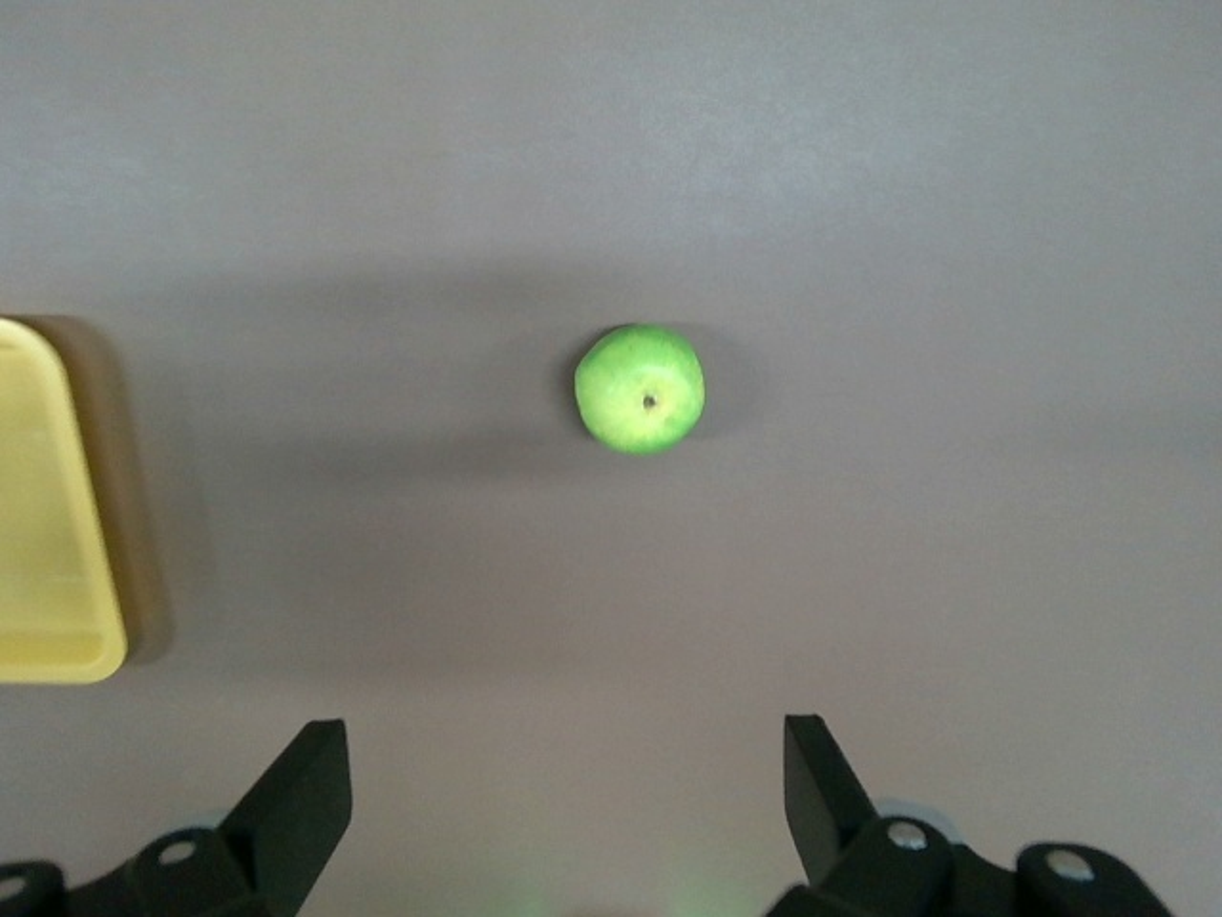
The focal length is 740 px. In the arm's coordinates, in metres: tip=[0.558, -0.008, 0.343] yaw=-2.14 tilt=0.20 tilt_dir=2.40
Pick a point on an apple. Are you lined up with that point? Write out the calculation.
Apple: pixel (638, 383)
Spot straight below the gripper: (608, 415)
Gap right in the picture ≈ 0.018 m
Gap up in the picture ≈ 0.020 m
Picture right, in the arm's axes = (cos(yaw), sin(yaw)) = (cos(-2.14), sin(-2.14)) = (-0.539, -0.842)
Picture up, in the arm's axes = (-sin(yaw), cos(yaw)) = (0.842, -0.539)
Move = gap right × picture right + gap up × picture up = 0.018 × (-0.539, -0.842) + 0.020 × (0.842, -0.539) = (0.007, -0.026) m
Goal = tip + move = (0.558, -0.008) + (0.007, -0.026) = (0.565, -0.034) m
Length of the move = √(0.007² + (-0.026)²) = 0.027 m
Lined up (within 0.02 m)? 0.027 ≥ 0.02, so no
